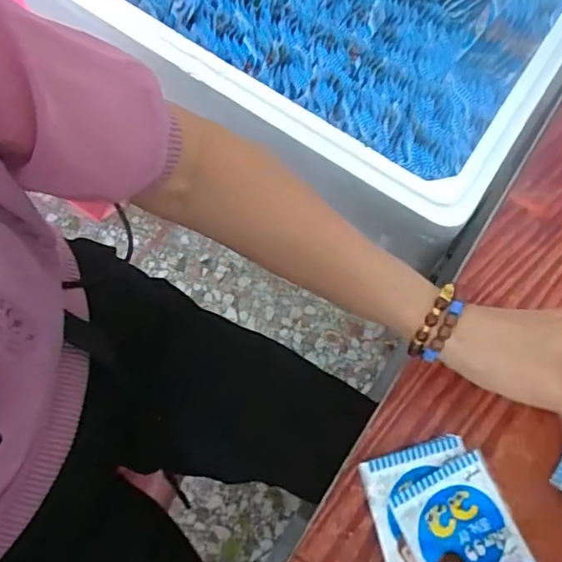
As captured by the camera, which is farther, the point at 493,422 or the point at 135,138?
the point at 493,422

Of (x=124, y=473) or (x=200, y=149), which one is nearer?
(x=200, y=149)

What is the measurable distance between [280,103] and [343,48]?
0.212m

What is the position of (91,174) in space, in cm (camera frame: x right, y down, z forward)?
(-10.0, -5.9, 28.0)

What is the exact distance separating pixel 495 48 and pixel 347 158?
0.893 feet

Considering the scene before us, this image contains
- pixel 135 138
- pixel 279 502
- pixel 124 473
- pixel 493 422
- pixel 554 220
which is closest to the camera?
pixel 135 138

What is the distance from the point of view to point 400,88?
1.871 ft

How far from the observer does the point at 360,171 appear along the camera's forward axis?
42.3cm

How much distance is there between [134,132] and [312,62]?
14.90 inches

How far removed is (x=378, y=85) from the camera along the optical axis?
571 mm

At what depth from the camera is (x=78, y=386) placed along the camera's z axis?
1.338 ft

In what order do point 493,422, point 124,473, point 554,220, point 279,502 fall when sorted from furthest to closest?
1. point 279,502
2. point 124,473
3. point 554,220
4. point 493,422

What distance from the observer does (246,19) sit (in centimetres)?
61.5

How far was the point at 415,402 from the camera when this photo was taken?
1.268ft

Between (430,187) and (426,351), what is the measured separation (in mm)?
158

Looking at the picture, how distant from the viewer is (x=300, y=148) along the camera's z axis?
0.441m

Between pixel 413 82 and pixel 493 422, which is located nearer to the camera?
pixel 493 422

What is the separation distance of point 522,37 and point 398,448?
44.2cm

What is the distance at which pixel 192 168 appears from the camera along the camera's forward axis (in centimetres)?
34.1

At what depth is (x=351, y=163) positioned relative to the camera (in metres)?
0.426

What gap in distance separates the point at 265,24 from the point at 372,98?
177 millimetres

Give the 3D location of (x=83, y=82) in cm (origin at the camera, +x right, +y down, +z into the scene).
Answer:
(-10.2, -10.5, 26.7)

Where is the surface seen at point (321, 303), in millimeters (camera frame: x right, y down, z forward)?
(88, 39, 1055)
